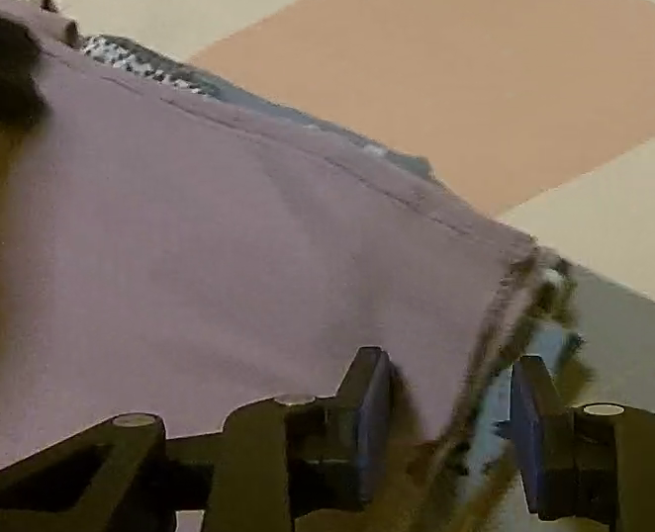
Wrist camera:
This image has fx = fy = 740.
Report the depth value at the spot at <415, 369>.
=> 15 centimetres.
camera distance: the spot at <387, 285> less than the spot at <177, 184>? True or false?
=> True.
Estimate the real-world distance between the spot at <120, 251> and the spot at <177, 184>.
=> 2 centimetres.
